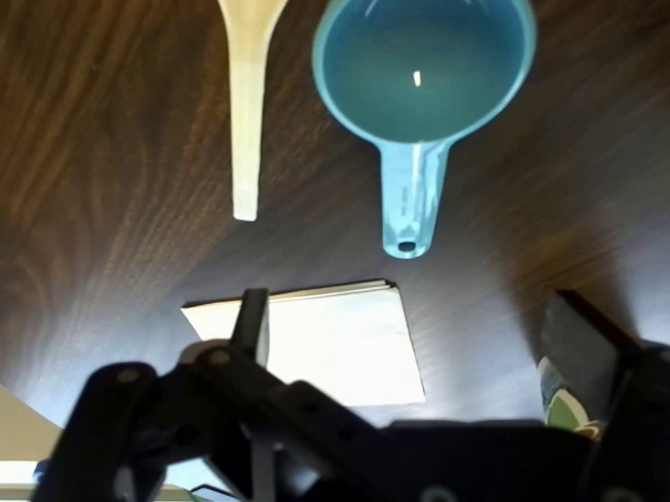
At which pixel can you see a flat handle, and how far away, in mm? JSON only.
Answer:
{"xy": [414, 199], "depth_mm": 201}

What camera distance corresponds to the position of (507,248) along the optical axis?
0.250 metres

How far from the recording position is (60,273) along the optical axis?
0.277 meters

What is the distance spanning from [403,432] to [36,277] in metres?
0.266

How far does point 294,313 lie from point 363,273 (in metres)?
0.051

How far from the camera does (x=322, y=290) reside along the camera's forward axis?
27.8 cm

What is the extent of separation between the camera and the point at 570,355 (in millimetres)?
148

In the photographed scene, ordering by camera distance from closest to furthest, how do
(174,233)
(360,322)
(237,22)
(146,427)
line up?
(146,427), (237,22), (174,233), (360,322)

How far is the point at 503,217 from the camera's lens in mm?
236

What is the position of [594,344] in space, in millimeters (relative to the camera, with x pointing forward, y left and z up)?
(136, -67, -24)

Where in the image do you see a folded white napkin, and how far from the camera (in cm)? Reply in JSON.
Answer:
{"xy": [346, 348], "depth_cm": 31.6}

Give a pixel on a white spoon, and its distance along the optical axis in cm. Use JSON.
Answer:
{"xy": [247, 125], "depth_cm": 19.5}

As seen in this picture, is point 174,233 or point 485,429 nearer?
point 485,429

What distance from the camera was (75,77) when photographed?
191 mm

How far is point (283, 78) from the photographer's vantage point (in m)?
0.190

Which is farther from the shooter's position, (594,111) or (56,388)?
(56,388)

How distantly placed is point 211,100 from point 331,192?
0.212 feet

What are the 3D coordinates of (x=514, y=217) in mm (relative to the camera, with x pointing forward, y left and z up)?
(236, -80, 15)

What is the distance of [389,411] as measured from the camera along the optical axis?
1.225 feet

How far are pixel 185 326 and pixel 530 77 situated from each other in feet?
0.751
